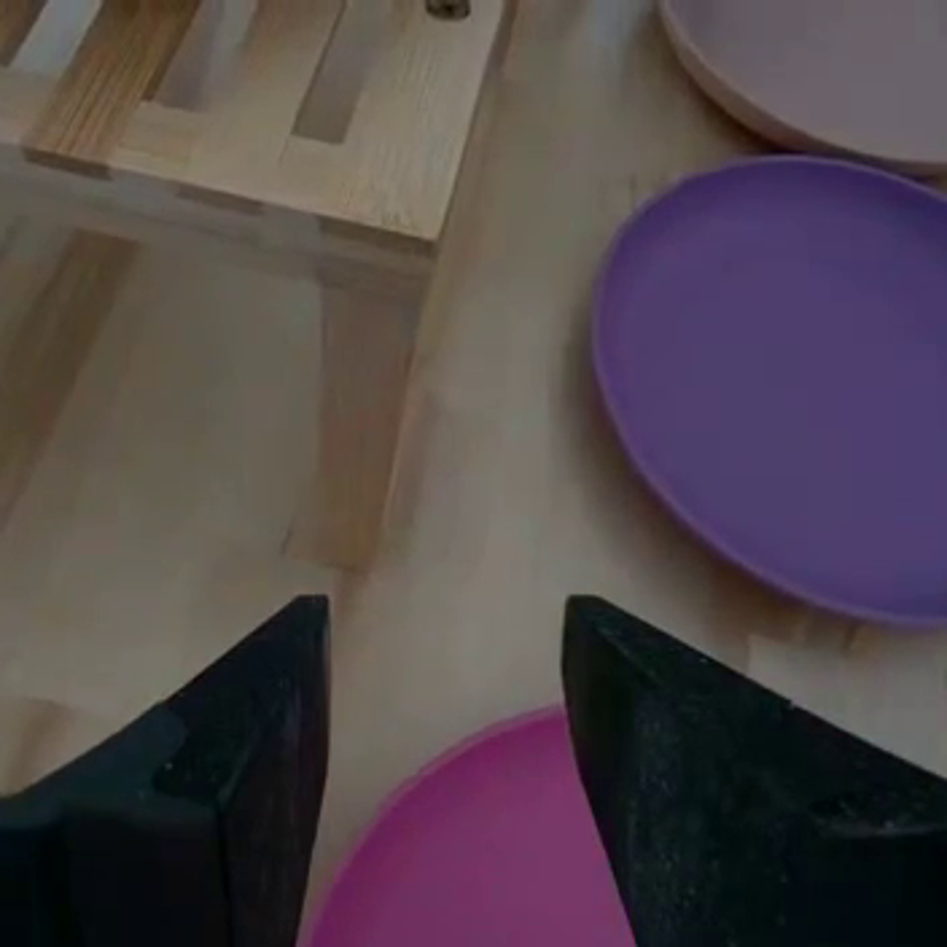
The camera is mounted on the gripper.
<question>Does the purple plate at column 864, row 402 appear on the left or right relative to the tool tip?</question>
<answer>right</answer>
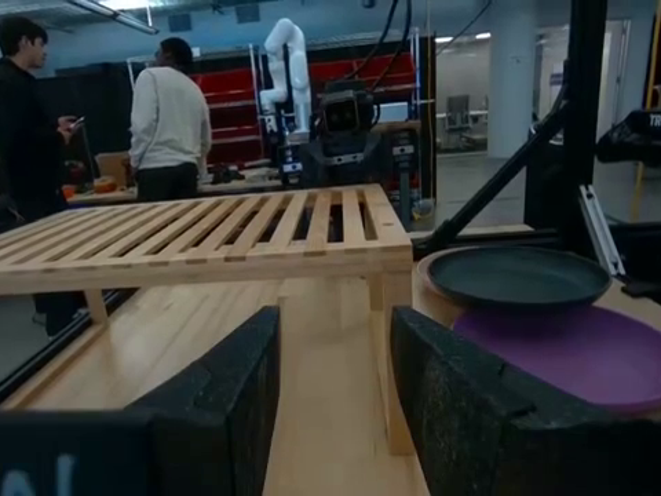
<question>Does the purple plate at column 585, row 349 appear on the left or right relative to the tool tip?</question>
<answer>right</answer>
